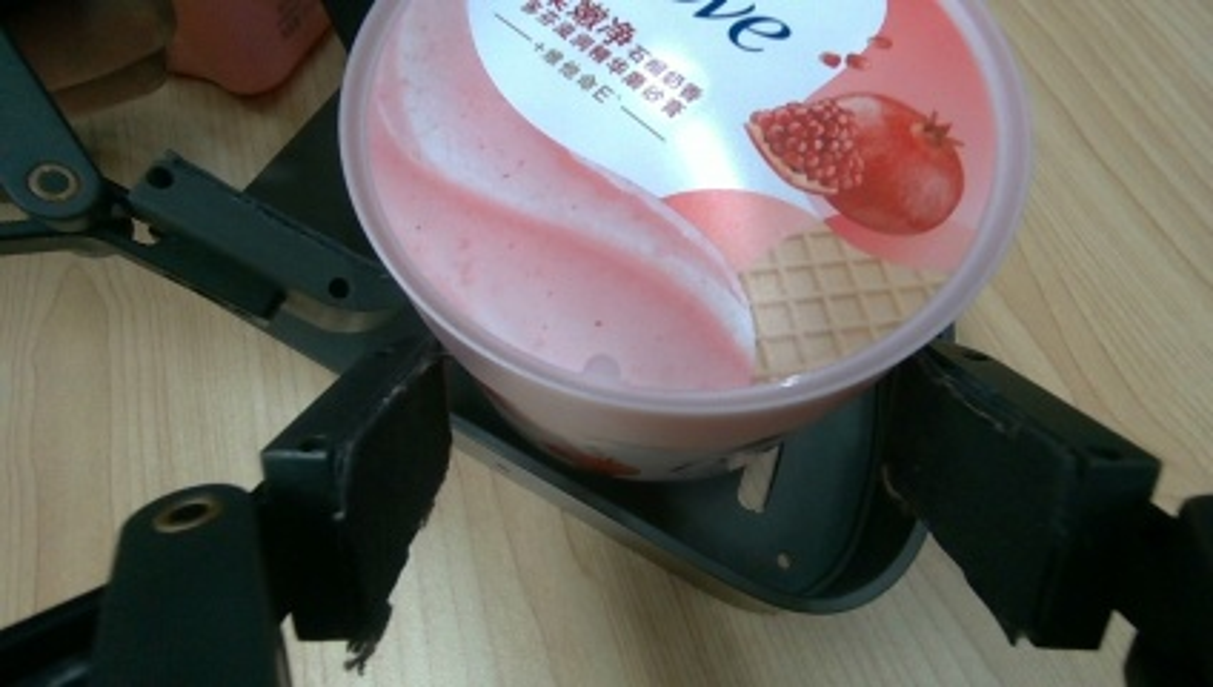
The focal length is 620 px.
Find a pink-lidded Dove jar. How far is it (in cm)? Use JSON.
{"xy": [688, 193], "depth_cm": 8.2}
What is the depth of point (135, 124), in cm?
22.6
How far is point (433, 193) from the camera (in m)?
0.08
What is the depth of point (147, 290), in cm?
19.9
